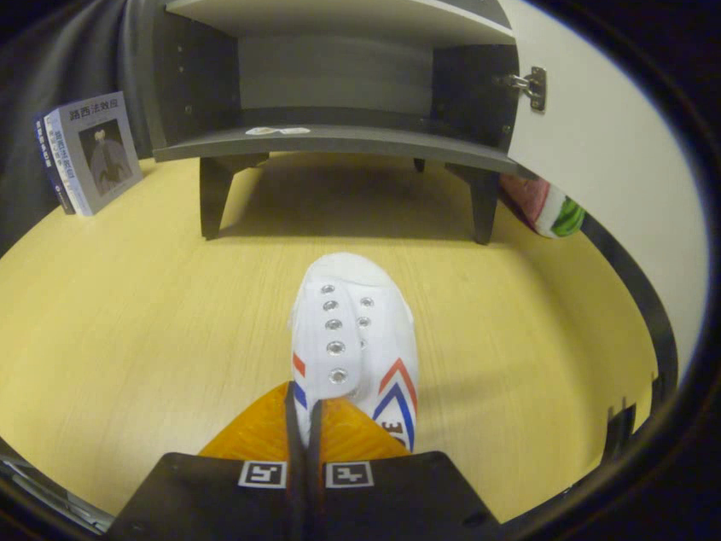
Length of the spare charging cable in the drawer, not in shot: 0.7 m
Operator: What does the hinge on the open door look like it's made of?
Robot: metal
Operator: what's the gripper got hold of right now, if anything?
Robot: a white sneaker
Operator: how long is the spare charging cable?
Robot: The spare charging cable is 0.7 m long.
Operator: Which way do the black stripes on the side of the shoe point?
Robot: The stripes on the side of the shoe are red and blue, not black, and they form a V shape pointing toward the toe.
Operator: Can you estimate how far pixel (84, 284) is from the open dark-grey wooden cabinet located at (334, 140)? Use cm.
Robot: 30.9 cm
